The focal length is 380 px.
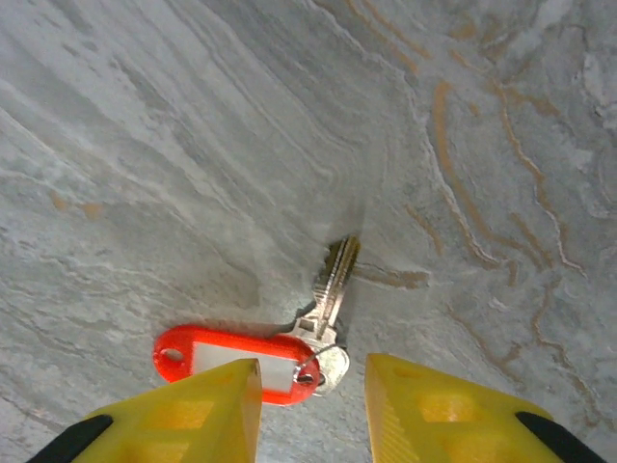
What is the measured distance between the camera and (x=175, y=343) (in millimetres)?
107

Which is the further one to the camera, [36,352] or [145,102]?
[36,352]

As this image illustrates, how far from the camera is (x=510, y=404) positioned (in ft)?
0.216

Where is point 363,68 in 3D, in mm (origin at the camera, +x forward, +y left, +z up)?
(81, -12, 35)

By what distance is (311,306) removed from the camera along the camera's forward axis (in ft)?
0.347

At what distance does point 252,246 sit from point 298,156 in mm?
26

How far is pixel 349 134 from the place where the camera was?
0.087m

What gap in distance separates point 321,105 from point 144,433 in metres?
0.071

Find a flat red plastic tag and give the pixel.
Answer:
[241,352]

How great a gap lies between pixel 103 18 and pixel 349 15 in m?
0.049

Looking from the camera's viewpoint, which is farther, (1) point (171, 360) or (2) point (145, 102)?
(1) point (171, 360)

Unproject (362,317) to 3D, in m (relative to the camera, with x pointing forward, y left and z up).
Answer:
(0.109, -0.015, -0.025)

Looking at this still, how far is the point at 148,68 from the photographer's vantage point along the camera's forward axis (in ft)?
0.257

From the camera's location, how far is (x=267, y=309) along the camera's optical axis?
0.105 metres

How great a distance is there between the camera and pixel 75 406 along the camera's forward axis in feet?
0.384

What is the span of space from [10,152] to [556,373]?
0.548 feet

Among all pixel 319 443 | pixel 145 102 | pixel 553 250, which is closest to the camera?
pixel 145 102

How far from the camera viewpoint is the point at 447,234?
0.326 feet
